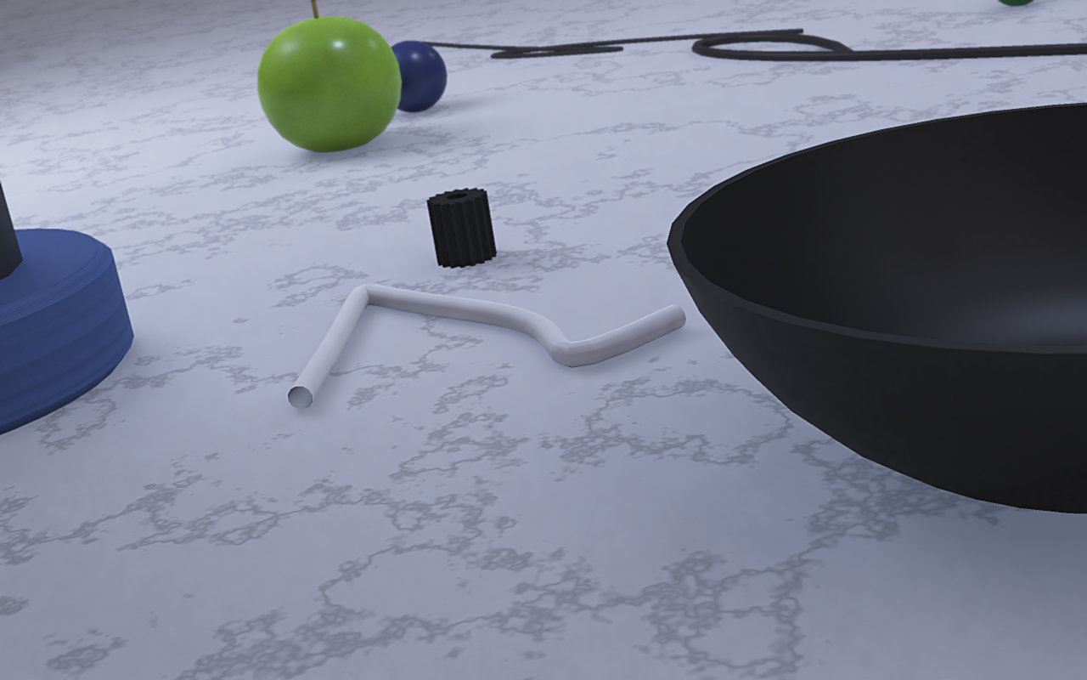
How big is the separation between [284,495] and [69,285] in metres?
0.12

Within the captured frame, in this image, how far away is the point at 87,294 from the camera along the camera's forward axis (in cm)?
41.1

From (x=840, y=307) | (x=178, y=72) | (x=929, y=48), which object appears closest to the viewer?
(x=840, y=307)

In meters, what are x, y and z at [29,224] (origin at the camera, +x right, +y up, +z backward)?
(-0.241, 0.054, -0.650)

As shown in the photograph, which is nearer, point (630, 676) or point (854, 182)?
point (630, 676)

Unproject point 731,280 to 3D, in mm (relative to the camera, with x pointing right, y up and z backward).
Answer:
(43, 13, -314)

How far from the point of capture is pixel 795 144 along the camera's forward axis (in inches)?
22.92

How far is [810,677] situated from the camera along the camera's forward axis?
0.23 meters

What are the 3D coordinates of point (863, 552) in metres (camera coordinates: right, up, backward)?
(0.061, -0.040, -0.265)

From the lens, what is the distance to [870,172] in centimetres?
35.5

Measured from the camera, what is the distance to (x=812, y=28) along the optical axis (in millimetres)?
861

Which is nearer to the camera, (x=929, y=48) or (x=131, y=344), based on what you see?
(x=131, y=344)

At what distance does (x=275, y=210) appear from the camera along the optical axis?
605mm

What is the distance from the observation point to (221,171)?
705 mm

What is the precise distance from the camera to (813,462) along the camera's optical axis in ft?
0.99

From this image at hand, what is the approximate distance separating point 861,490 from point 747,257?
0.07 m

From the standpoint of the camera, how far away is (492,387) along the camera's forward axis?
0.37m

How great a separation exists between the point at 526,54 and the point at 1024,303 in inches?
23.99

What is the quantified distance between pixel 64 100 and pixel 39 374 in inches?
28.20

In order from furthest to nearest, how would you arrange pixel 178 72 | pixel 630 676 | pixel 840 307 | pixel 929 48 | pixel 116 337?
1. pixel 178 72
2. pixel 929 48
3. pixel 116 337
4. pixel 840 307
5. pixel 630 676

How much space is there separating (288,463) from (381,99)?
37.1cm

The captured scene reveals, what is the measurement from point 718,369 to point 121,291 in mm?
198
